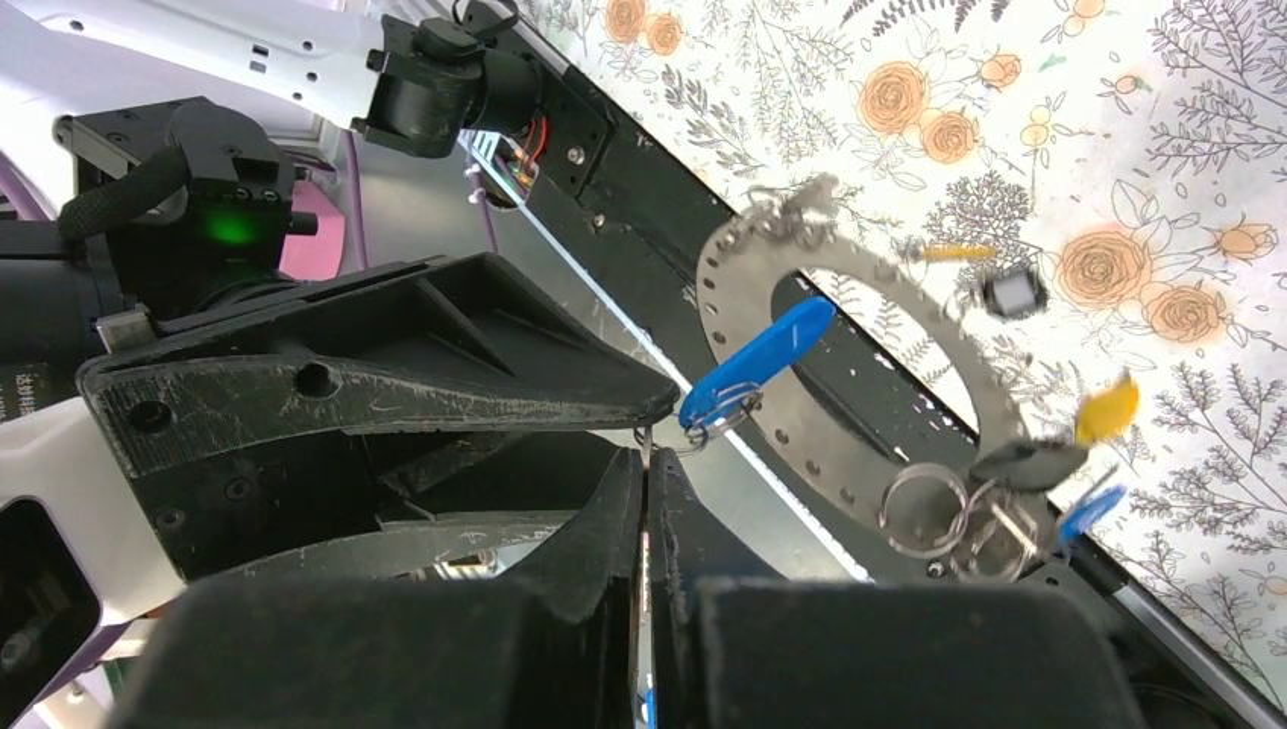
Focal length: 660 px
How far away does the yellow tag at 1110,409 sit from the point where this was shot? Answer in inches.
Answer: 13.4 in
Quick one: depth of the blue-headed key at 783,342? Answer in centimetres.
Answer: 17.2 cm
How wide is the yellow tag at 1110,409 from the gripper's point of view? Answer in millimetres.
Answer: 24 mm
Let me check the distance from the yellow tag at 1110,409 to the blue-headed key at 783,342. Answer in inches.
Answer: 10.5 in
